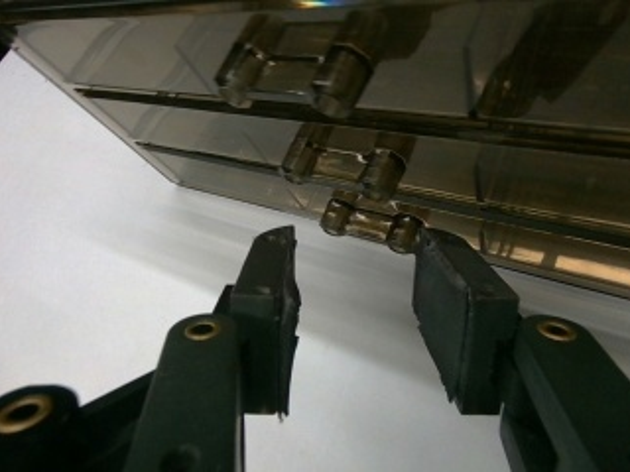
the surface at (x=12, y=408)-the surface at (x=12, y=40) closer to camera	The surface at (x=12, y=408)
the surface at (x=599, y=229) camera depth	9.8 centimetres
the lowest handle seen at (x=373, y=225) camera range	14.2 centimetres
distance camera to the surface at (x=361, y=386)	14.1 centimetres
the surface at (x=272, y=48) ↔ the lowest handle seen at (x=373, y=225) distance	6.9 centimetres
